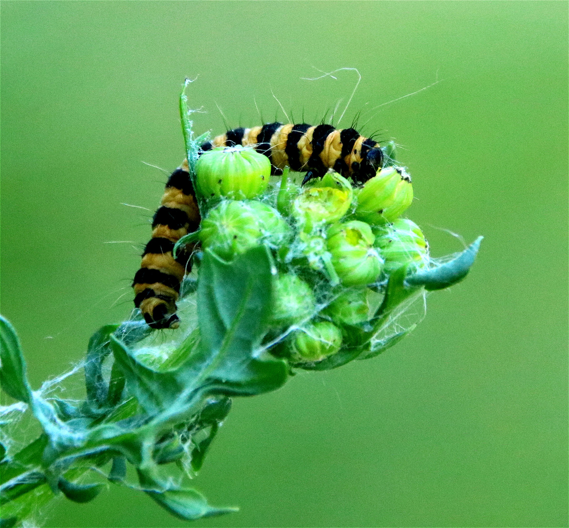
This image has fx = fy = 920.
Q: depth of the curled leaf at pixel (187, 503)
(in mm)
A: 60
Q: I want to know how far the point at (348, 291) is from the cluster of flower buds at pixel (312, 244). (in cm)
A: 0.4
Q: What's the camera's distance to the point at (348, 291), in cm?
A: 6.3
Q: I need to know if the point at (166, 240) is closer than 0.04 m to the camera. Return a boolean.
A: False
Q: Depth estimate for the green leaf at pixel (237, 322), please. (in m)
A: 0.058
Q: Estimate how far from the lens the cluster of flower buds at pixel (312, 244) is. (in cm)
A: 6.2
